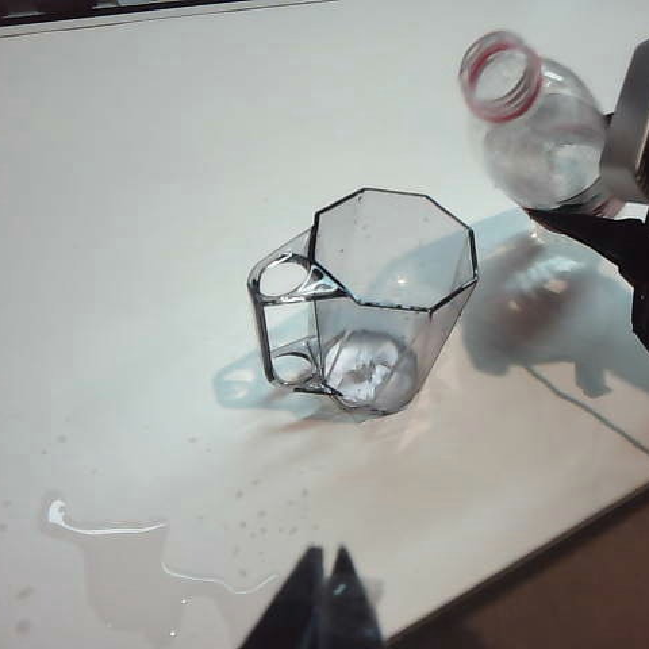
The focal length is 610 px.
Question: Give me the width of the mug at [386, 257], please.
Answer: 9.2 cm.

